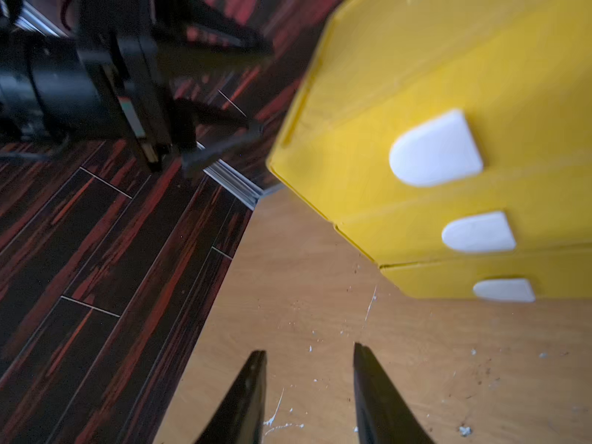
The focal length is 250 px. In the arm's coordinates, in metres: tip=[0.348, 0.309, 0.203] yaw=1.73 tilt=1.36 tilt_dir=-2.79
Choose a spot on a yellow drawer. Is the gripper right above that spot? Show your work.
Yellow drawer: at (564, 269)
Going straight down, the gripper lands at: (472, 439)
Offset right in the image ≈ 0.107 m
Offset up in the image ≈ 0.065 m
Image right, in the arm's axes = (cos(yaw), sin(yaw)) = (cos(1.73), sin(1.73)) = (-0.159, 0.987)
Image up, in the arm's axes = (-sin(yaw), cos(yaw)) = (-0.987, -0.159)
Move = offset right * image right + offset up * image up = 0.107 * (-0.159, 0.987) + 0.065 * (-0.987, -0.159) = (-0.081, 0.095) m
New position = tip + move = (0.348, 0.309) + (-0.081, 0.095) = (0.267, 0.404) m
Length of the move = sqrt((-0.081)^2 + 0.095^2) = 0.125 m
Lined up (within 0.02 m)? 0.125 >= 0.02, so no
